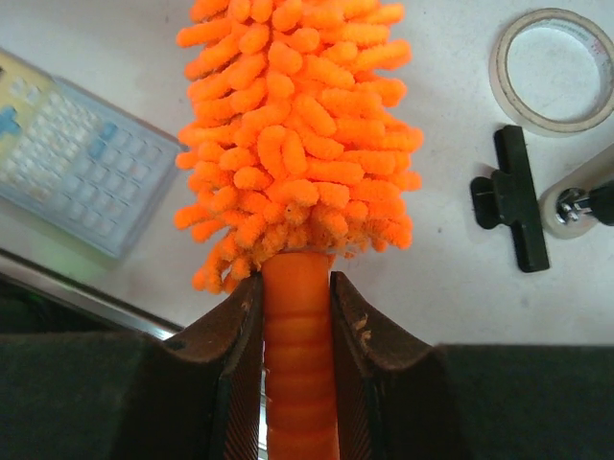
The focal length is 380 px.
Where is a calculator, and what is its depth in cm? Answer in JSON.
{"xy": [86, 167], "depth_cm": 23.0}
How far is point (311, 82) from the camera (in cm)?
13.1
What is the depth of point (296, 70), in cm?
12.8
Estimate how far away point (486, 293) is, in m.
0.251
